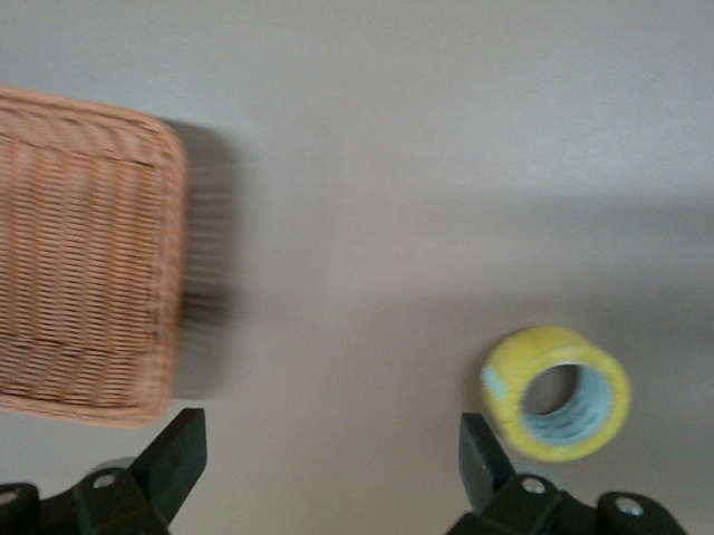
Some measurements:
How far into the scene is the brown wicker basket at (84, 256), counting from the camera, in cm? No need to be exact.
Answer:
37
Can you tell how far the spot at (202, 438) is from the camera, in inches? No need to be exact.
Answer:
6
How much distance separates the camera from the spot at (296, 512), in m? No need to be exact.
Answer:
0.44
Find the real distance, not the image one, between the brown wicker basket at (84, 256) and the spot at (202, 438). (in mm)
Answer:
300
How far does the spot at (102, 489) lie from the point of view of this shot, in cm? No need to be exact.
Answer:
10
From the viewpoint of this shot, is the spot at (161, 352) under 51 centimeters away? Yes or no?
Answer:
Yes
